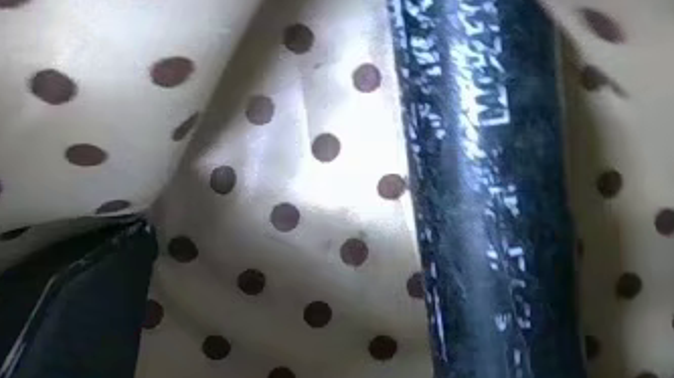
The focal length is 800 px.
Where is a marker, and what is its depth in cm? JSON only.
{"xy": [492, 255], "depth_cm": 8.9}
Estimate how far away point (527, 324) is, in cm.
9.0
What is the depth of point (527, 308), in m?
0.090
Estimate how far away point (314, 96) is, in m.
0.102
